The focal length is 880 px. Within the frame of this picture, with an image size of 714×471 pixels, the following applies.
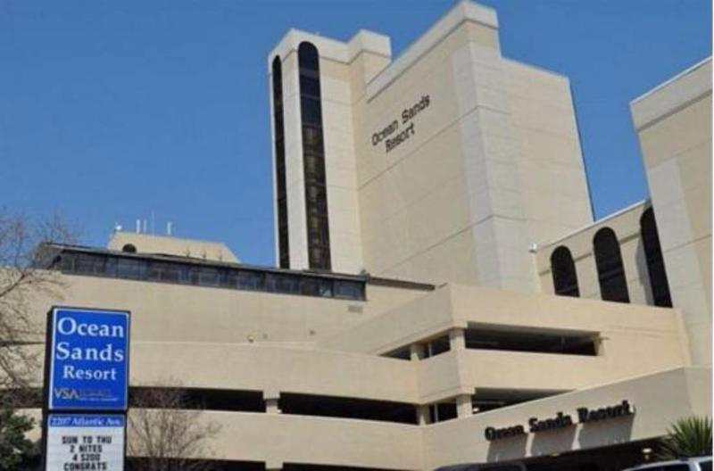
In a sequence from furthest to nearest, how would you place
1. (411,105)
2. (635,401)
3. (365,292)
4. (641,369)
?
(411,105) → (365,292) → (641,369) → (635,401)

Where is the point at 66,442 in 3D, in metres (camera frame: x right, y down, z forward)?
(-5.40, 3.84, 16.38)

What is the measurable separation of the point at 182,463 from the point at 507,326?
16.5 metres

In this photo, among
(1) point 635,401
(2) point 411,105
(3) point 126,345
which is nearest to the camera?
(3) point 126,345

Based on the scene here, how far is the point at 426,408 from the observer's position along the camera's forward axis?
4216 centimetres

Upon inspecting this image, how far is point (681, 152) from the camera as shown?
1715 inches

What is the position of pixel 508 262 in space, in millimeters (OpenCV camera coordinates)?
(9560, 1720, 55688)

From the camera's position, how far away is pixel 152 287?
49.1 meters

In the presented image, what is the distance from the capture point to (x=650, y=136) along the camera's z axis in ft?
149

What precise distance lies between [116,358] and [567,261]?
39988mm

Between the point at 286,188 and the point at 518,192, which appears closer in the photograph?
the point at 518,192

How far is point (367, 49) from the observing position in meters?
76.6

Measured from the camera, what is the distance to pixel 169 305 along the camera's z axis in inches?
1932

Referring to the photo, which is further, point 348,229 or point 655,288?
point 348,229

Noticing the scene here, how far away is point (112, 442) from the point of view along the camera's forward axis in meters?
16.9

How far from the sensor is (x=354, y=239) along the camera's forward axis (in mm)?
71625

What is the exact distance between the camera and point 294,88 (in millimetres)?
75000

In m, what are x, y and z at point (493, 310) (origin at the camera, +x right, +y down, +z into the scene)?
(6.54, 3.60, 42.06)

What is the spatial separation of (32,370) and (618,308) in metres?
28.0

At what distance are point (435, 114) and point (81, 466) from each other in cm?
4989

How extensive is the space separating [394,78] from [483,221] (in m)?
17.7

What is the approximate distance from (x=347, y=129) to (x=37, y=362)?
4578 centimetres

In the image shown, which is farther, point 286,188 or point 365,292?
point 286,188
